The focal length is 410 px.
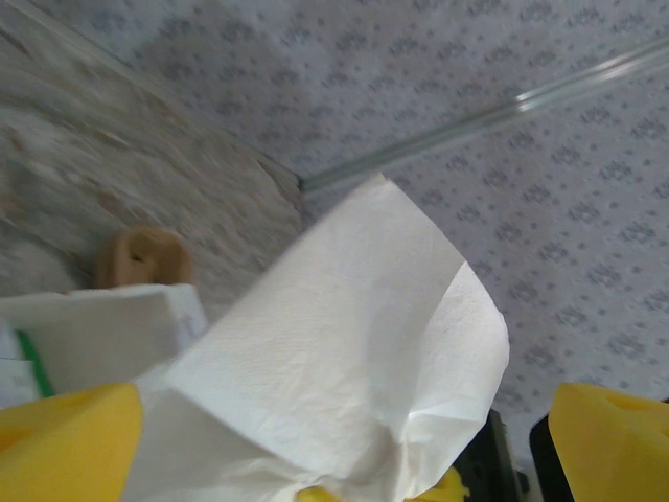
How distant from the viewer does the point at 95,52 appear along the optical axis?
578mm

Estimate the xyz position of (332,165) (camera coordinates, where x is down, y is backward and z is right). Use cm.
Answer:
(-20.7, -99.0, -1.6)

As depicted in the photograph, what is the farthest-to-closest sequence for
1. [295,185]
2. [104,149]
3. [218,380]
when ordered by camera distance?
[295,185]
[104,149]
[218,380]

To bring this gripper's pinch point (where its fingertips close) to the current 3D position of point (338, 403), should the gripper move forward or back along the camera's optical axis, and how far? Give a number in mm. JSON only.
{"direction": "forward", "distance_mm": 64}

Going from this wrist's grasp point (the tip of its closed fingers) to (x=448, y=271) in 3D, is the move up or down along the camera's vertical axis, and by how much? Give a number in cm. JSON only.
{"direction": "up", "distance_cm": 2.7}

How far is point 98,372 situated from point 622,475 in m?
0.367

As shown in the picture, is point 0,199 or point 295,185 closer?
point 0,199

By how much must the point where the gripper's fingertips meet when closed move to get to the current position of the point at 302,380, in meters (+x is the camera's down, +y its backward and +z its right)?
(0.014, -0.062, -0.015)

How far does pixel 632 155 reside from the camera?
70.7 cm

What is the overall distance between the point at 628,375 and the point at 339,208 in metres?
0.693

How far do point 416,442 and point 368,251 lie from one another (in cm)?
7.7

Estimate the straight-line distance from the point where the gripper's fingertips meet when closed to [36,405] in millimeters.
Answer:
62

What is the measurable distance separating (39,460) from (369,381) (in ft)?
0.374

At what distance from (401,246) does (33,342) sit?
15.10 inches

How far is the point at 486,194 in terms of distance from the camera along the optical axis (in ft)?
2.687

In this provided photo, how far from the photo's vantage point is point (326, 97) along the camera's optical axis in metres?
0.763

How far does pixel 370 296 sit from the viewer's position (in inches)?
6.46

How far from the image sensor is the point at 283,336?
156 millimetres

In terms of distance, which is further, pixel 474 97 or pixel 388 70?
pixel 474 97

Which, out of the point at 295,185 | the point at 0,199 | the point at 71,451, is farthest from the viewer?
the point at 295,185

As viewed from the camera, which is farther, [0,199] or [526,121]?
[526,121]

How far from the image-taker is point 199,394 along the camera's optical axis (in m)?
0.147

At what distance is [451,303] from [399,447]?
5.9 centimetres

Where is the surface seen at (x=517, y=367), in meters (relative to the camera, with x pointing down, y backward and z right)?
(0.204, -0.717, 0.313)

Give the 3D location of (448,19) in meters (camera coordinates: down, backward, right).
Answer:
(-0.355, -0.622, 0.167)

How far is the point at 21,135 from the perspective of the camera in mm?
463

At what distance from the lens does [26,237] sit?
1.449 feet
